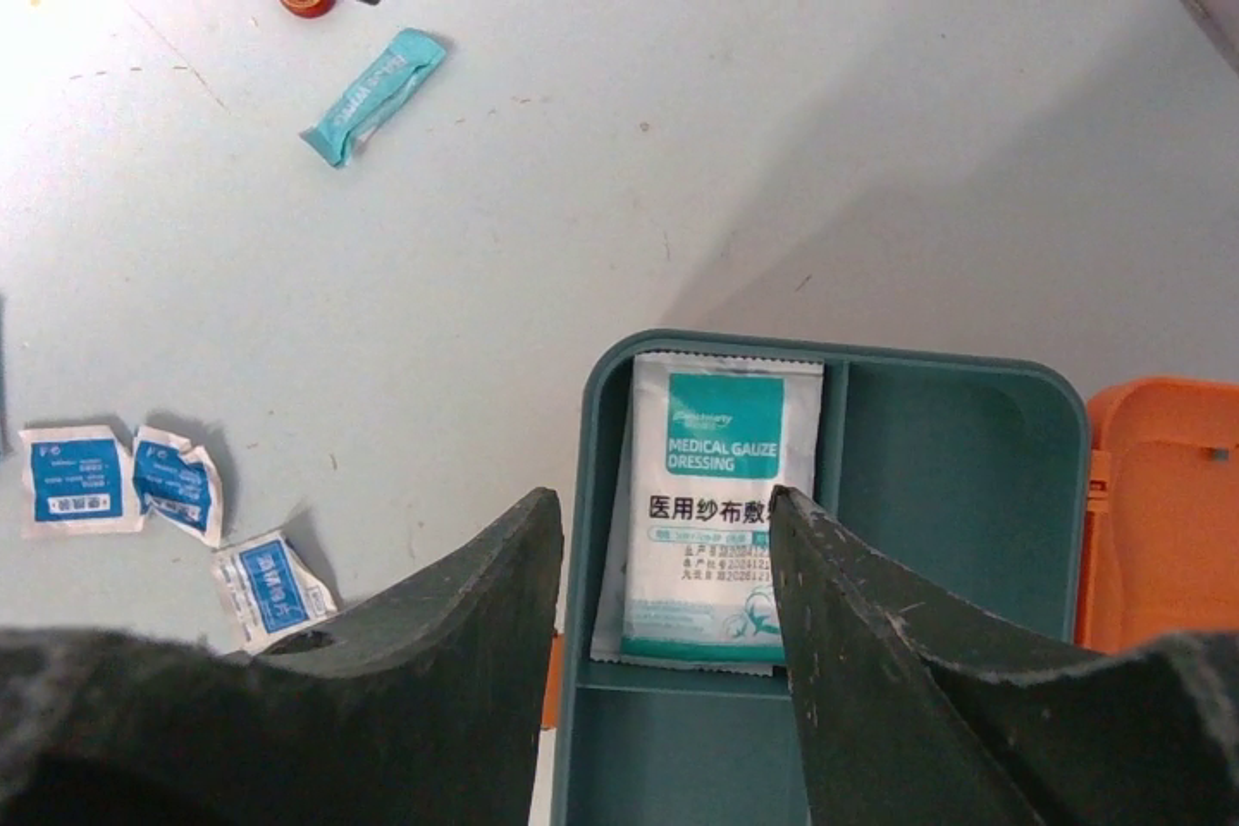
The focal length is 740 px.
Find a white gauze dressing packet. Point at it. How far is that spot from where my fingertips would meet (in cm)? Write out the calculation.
Where the fingertips would meet: at (664, 501), depth ≈ 14.9 cm
White gauze dressing packet: at (723, 412), depth ≈ 23.0 cm
Forward = object depth − fingertip depth = 23.0 − 14.9 = 8.1 cm
Right of the fingertips ≈ 1.8 cm
Down from the fingertips ≈ -1.8 cm
Distance = √(forward² + right² + down²) = √(8.1² + 1.8² + (-1.8)²) = 8.5 cm
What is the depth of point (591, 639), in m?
0.231
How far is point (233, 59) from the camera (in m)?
0.337
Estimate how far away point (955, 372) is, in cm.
22.9
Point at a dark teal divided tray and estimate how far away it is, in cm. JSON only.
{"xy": [952, 431], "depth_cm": 24.2}
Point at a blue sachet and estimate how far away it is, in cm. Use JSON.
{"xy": [400, 69], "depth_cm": 34.0}
